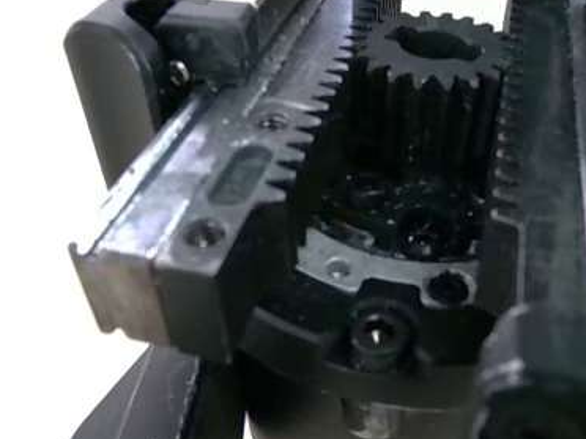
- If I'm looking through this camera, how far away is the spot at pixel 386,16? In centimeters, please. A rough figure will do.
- ~7 cm
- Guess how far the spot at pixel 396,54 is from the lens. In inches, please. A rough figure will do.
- ~3 in
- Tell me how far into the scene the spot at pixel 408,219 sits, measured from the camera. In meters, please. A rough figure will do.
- ~0.07 m
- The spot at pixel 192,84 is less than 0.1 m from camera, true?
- Yep
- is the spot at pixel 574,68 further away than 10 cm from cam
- Nope
